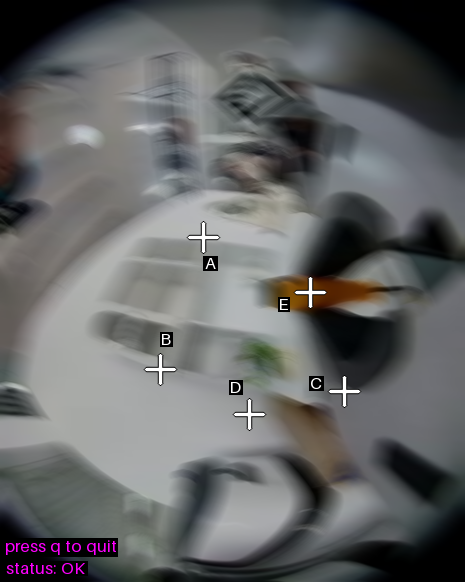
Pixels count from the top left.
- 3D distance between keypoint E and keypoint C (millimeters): 70
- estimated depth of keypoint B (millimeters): 585
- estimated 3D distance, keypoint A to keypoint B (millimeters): 1357
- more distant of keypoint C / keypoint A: keypoint A
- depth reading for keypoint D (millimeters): 655
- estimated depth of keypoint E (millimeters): 97
